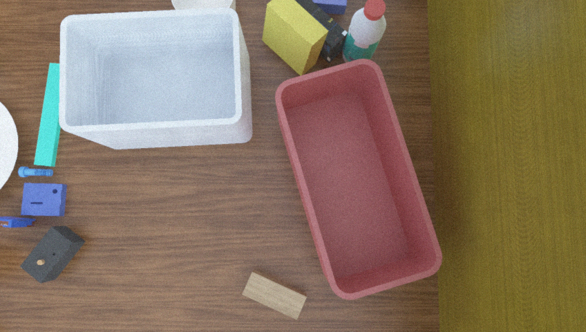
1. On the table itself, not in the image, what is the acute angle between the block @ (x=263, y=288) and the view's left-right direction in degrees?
24 deg
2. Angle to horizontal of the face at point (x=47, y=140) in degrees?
0 deg
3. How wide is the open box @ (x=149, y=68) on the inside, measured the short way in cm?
16.0 cm
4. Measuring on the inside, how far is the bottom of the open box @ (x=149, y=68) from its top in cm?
14.9 cm
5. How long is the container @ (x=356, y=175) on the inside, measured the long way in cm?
31.3 cm
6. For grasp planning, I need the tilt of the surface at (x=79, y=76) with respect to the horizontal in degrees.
90 deg
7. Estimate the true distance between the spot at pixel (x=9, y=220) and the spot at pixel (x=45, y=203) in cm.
6.3 cm
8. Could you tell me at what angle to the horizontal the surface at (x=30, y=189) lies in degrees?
0 deg
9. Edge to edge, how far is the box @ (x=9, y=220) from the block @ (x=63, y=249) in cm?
4.4 cm
